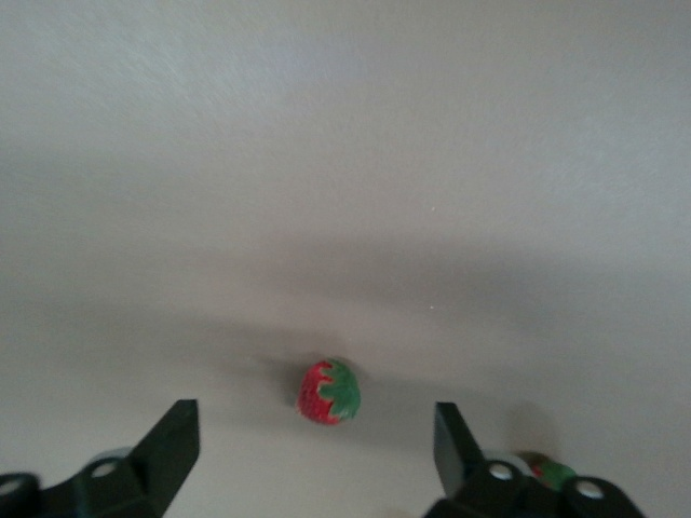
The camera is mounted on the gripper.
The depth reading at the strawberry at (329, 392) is 195 mm.
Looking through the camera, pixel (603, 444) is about 232 mm away.
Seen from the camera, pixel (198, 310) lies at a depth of 210 mm.
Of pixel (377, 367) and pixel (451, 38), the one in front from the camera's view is pixel (451, 38).
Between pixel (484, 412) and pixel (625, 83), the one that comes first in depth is pixel (625, 83).
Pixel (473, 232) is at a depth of 203 mm.
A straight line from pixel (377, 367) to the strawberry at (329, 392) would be 34 mm long.
